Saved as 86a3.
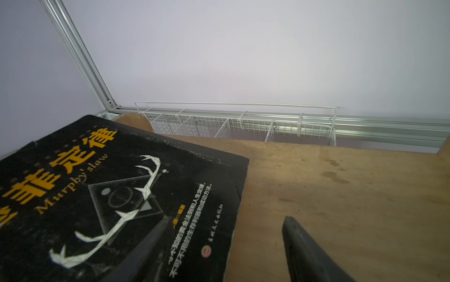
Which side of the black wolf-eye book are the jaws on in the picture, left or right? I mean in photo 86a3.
right

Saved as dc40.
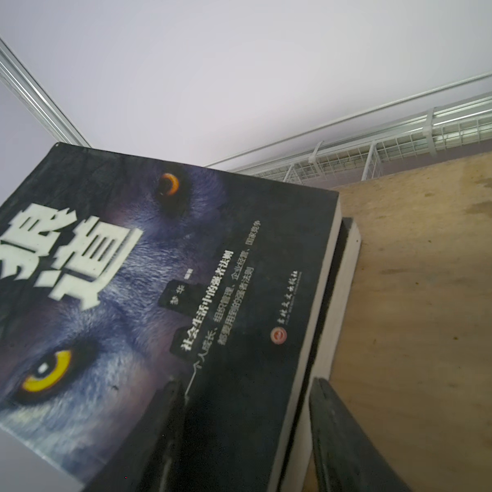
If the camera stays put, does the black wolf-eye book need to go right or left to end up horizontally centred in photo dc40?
right

